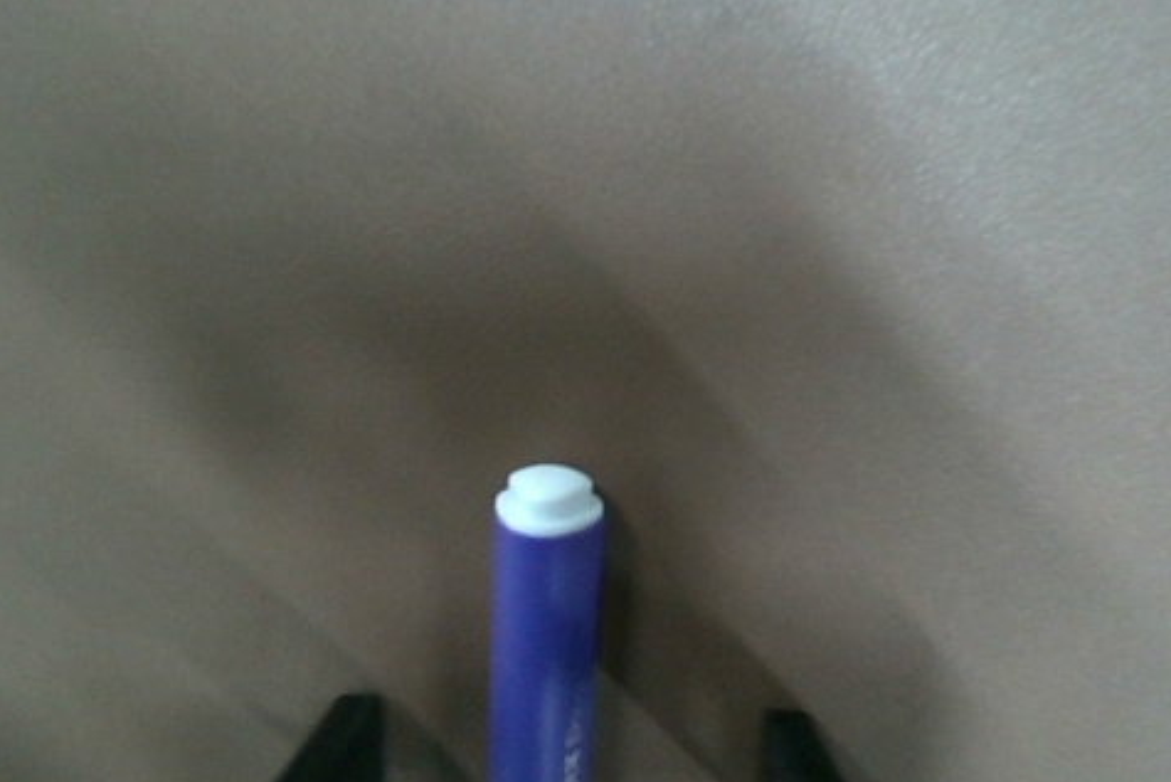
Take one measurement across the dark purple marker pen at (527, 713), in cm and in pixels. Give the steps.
Physical size ≈ 1.4 cm
Edge pixels: (489, 712), (592, 717)
Size in pixels = sqrt((592 - 489)^2 + (717 - 712)^2) = 103 px
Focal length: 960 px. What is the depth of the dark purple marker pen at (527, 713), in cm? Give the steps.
Depth = focal length * physical size / size in pixels = 960 * 1.4 / 103 = 13.0 cm
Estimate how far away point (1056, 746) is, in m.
0.141
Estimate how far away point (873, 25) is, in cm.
11.6
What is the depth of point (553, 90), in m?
0.120
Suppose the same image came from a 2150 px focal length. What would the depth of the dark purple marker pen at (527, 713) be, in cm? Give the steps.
Depth = focal length * physical size / size in pixels = 2150 * 1.4 / 103 = 29.2 cm
